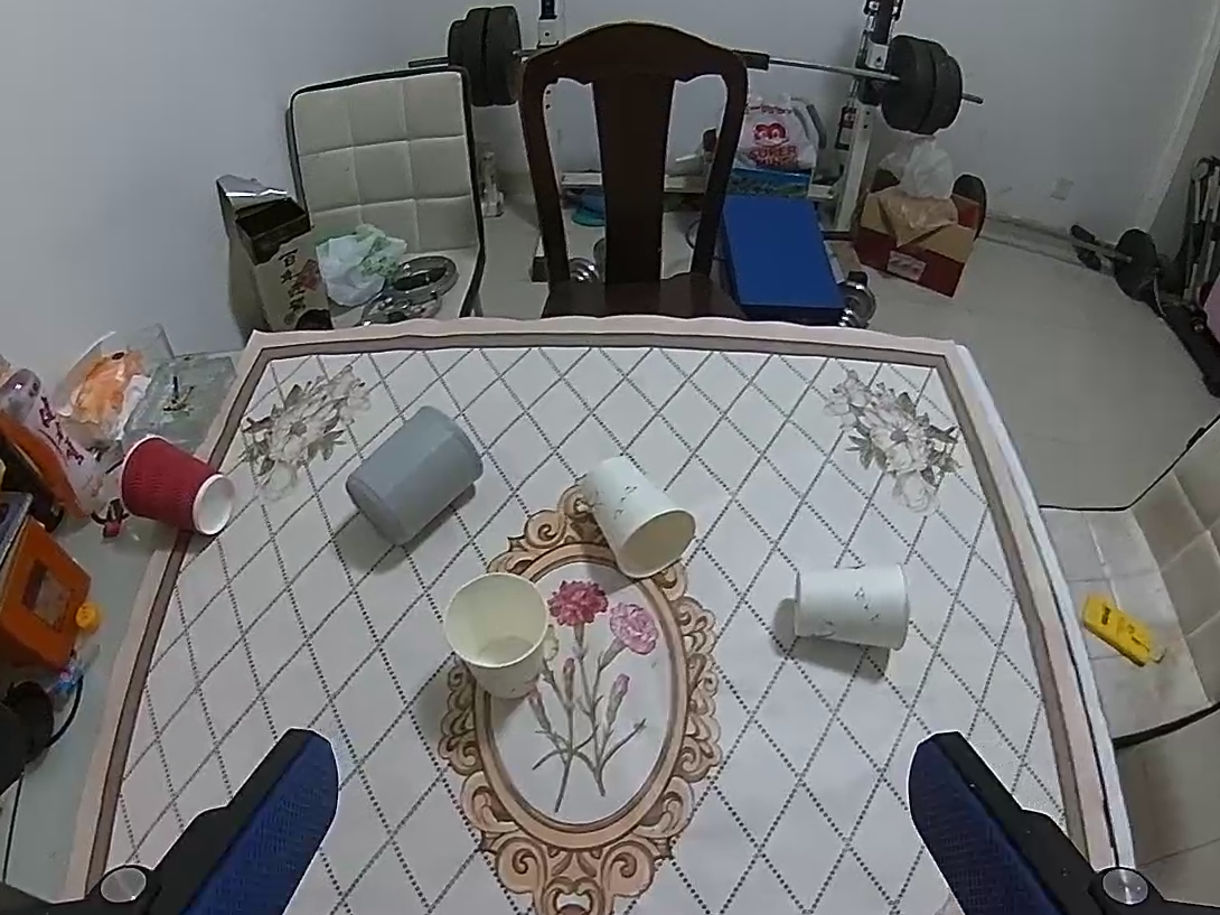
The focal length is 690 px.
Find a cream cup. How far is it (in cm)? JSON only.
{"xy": [499, 635], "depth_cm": 50.2}
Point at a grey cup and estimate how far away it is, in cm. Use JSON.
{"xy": [414, 489], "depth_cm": 56.6}
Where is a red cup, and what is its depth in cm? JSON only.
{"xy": [175, 486], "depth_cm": 56.3}
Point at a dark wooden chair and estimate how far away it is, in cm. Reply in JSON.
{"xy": [632, 170], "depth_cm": 119.0}
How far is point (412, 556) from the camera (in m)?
0.600
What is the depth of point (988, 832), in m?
0.086
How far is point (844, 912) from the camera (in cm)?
42.9
